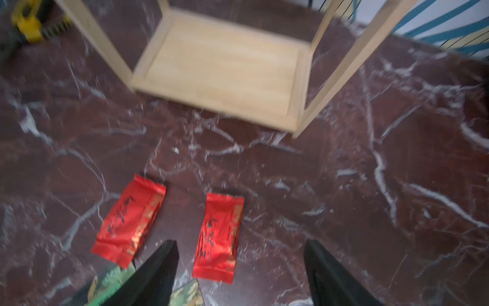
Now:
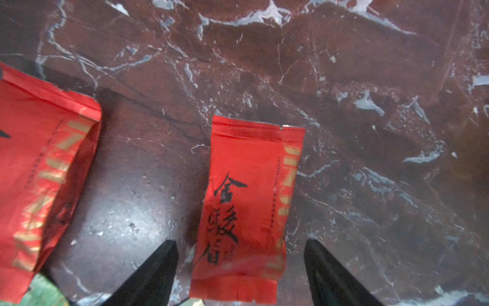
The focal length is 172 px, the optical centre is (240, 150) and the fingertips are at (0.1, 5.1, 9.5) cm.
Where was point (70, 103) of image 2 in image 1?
[155, 187]
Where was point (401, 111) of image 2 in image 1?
[299, 188]
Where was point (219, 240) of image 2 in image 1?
[205, 245]
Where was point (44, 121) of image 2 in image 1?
[146, 194]
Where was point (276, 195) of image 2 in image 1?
[230, 226]
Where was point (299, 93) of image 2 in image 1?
[247, 181]
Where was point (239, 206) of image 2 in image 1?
[214, 230]
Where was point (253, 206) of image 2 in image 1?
[220, 230]
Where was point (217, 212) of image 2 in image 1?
[206, 232]
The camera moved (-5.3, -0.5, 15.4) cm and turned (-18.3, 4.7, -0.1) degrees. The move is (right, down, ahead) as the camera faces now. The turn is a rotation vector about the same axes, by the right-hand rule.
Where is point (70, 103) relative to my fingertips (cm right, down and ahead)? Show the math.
Same point in image 1: (155, 187)
Lens distortion: small
Without the rotation = (155, 187) rotated by (18.3, -4.7, 0.1) degrees = (138, 132)
Parallax in x = 138 - 70 = 68 px
Pixels from centre = 138 - 240 = -102 px
Depth = (focal length * move right - pixels from centre * move ahead) / parallax = (172 * (-5.3) - (-102) * 15.4) / 68 = (-911.6 - (-1570.8)) / 68 = 659.2 / 68 = 9.7 cm
Right of the camera = (x - centre x) * depth / focal length = (70 - 240) * 9.7 / 172 = -9.6 cm
Down from the camera = (y - centre y) * depth / focal length = (103 - 150) * 9.7 / 172 = -2.7 cm
From the fingertips = (right, down, depth) - fingertips = (-9.6, -2.7, 9.7) - (0.1, 5.1, 9.5) = (-9.7, -7.8, 0.2) cm
Between the fingers? no
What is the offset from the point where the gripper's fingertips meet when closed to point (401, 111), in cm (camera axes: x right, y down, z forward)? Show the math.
Same point in image 1: (299, 188)
Lens distortion: small
Without the rotation = (299, 188) rotated by (18.3, -4.7, 0.1) degrees = (283, 132)
Parallax in x = 283 - 401 = -118 px
Pixels from centre = 283 - 240 = 43 px
Depth = (focal length * move right - pixels from centre * move ahead) / parallax = (172 * (-5.3) - 43 * 15.4) / (-118) = (-911.6 - 662.2) / (-118) = -1573.8 / (-118) = 13.3 cm
Right of the camera = (x - centre x) * depth / focal length = (401 - 240) * 13.3 / 172 = 12.4 cm
Down from the camera = (y - centre y) * depth / focal length = (111 - 150) * 13.3 / 172 = -3.0 cm
From the fingertips = (right, down, depth) - fingertips = (12.4, -3.0, 13.3) - (0.1, 5.1, 9.5) = (12.3, -8.1, 3.8) cm
Between the fingers? no
